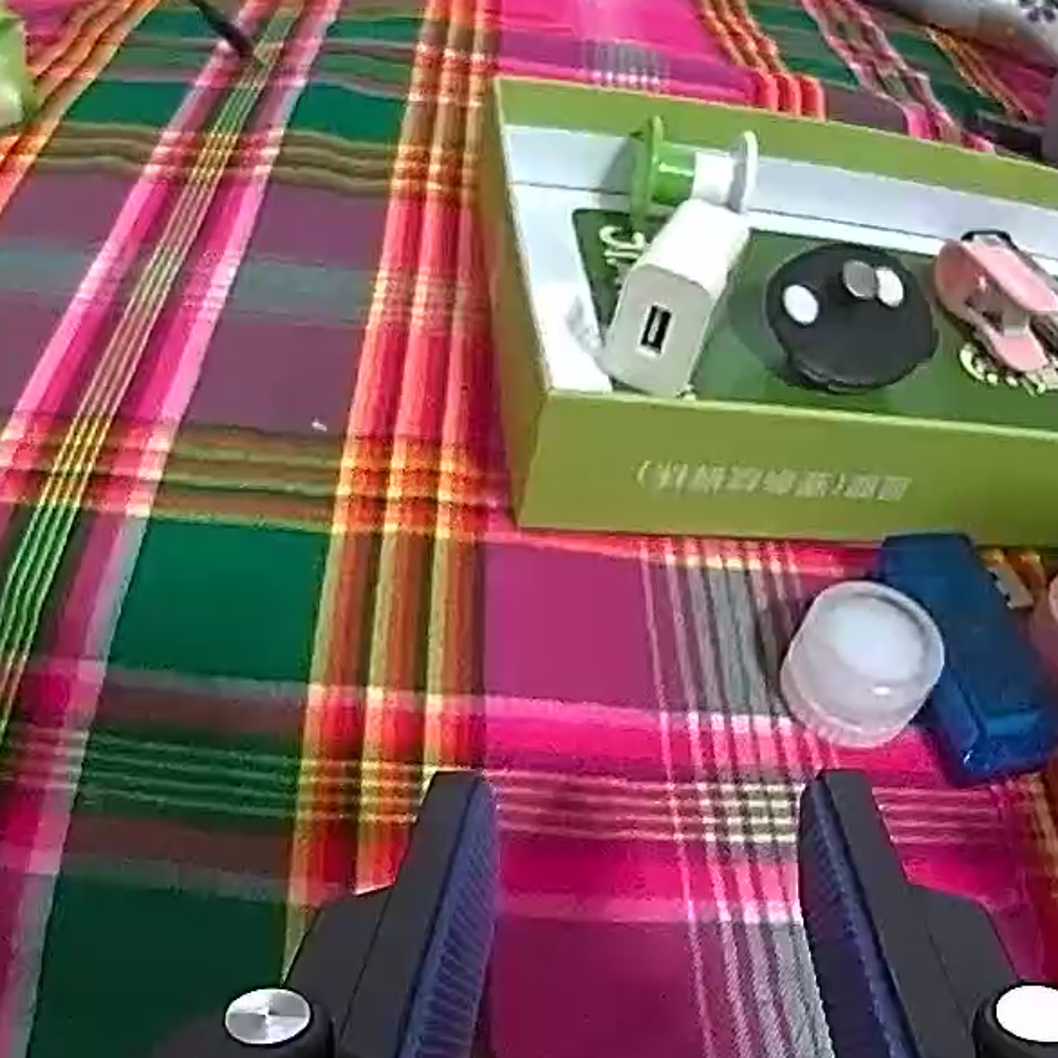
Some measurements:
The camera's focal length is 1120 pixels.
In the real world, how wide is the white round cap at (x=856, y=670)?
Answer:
Somewhere near 2.6 cm.
